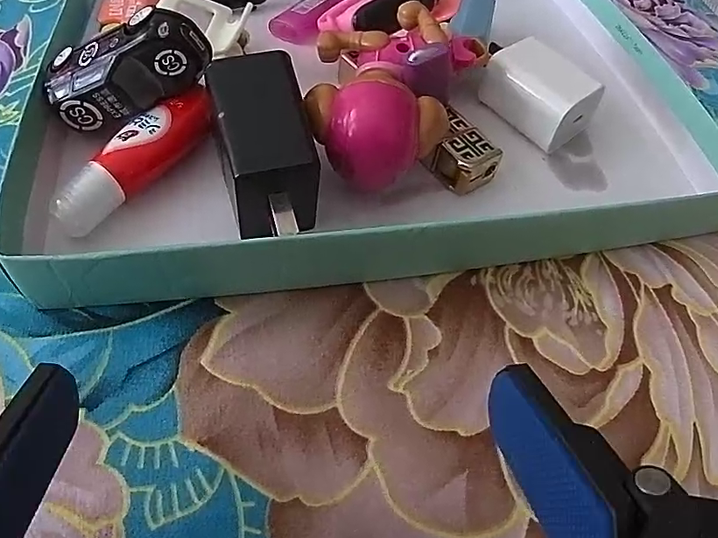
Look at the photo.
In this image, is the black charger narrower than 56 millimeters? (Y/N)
Y
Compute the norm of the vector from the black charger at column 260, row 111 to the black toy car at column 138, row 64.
Approx. 50 millimeters
